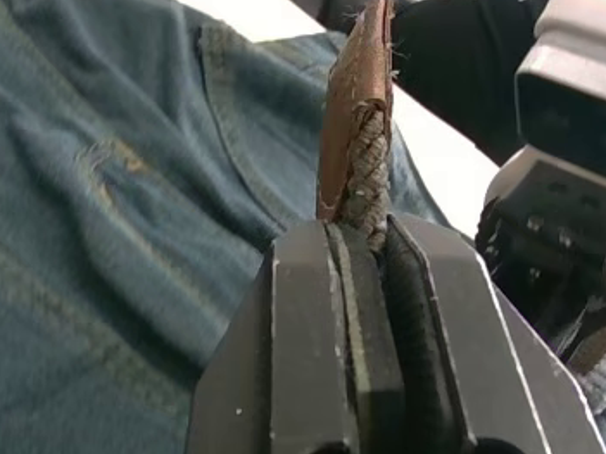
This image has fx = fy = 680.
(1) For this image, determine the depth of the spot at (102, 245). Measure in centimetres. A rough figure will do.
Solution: It's 22 cm away.
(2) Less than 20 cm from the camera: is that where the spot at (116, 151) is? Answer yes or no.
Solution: no
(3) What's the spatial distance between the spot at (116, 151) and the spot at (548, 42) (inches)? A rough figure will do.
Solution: About 7 in, straight-line.
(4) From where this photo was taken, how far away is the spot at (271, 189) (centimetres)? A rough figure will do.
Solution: That's 34 cm.
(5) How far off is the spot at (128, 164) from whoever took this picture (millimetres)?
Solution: The spot at (128, 164) sits about 269 mm away.
